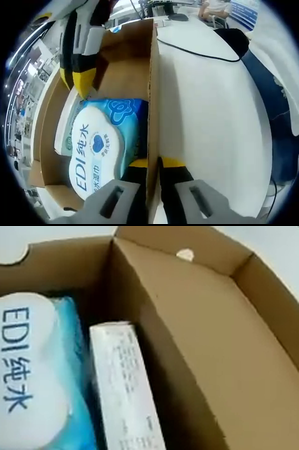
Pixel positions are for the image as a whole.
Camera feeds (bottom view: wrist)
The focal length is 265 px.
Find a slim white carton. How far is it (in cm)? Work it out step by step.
Location: (129, 420)
Opposite edges: (103, 431), (158, 419)
Span in pixels = √((158 − 103)² + (431 − 419)²) = 56 px
Actual span ≈ 2.6 cm
Depth = focal length × actual span ÷ span in pixels = 265 × 2.6 ÷ 56 = 12.3 cm
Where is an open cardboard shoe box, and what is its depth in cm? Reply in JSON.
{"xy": [266, 382], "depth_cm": 15.3}
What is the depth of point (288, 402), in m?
0.15
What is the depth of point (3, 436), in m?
0.11
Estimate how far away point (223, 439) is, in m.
0.10
